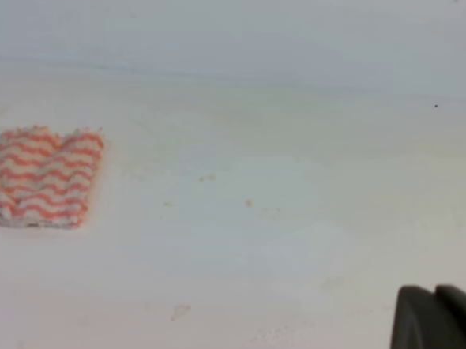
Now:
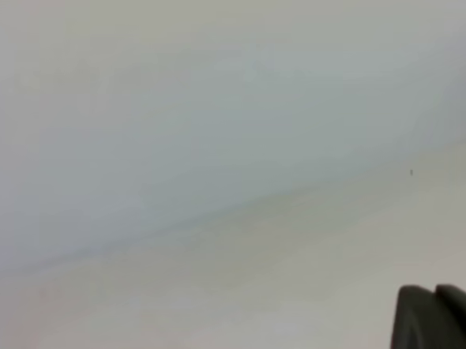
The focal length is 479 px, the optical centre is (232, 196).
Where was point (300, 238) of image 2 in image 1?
[323, 115]
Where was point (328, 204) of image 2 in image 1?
[359, 104]
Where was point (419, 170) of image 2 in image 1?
[452, 111]
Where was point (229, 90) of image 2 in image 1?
out of view
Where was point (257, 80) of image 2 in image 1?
out of view
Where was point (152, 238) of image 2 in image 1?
[177, 71]
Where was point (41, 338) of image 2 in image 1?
[32, 94]
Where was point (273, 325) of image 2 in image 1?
[274, 157]
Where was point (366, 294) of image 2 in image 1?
[375, 166]
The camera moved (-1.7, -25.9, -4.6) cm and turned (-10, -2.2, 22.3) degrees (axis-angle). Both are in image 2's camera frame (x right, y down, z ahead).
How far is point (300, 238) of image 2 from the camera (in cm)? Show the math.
Same point in image 1: (323, 115)
Lens distortion: small
Corrected for the turn = (323, 115) rotated by (10, 2.2, -22.3) degrees = (290, -8)
Shift in y = -8 - 238 = -246 px
Pixels from centre = -8 - 196 = -204 px
Depth = (focal length · move down - pixels from centre · move ahead) / shift = (479 · (-25.9) - (-204) · (-4.6)) / (-246) = (-12406.1 - 938.4) / (-246) = -13344.5 / (-246) = 54.2 cm
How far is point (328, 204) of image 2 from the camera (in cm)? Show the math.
Same point in image 1: (359, 104)
Lens distortion: small
Corrected for the turn = (359, 104) rotated by (10, 2.2, -22.3) degrees = (322, -35)
Shift in y = -35 - 204 = -239 px
Pixels from centre = -35 - 196 = -231 px
Depth = (focal length · move down - pixels from centre · move ahead) / shift = (479 · (-25.9) - (-231) · (-4.6)) / (-239) = (-12406.1 - 1062.6) / (-239) = -13468.7 / (-239) = 56.4 cm
